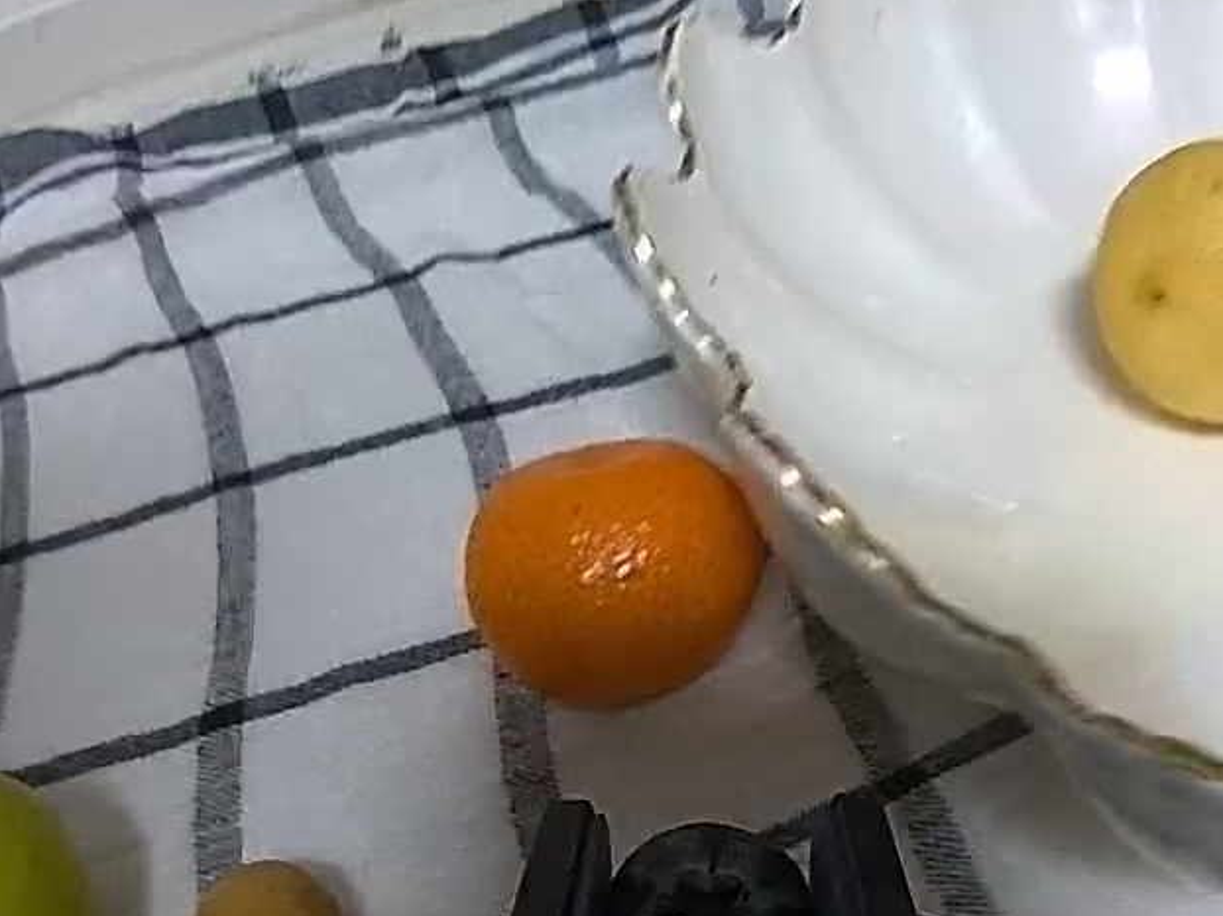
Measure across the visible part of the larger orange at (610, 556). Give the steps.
Real size ≈ 4.1 cm
Endpoints: (582, 447), (649, 701)
Size in the image = √((649 - 582)² + (701 - 447)²) = 263 px
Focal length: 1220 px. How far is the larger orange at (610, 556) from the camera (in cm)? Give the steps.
Distance = focal length · real size / size in the image = 1220 · 4.1 / 263 = 19.0 cm
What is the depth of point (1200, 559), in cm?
20.9
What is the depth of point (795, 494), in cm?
13.4
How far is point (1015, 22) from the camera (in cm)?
28.0
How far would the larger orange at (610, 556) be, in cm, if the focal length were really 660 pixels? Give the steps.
Distance = focal length · real size / size in the image = 660 · 4.1 / 263 = 10.3 cm
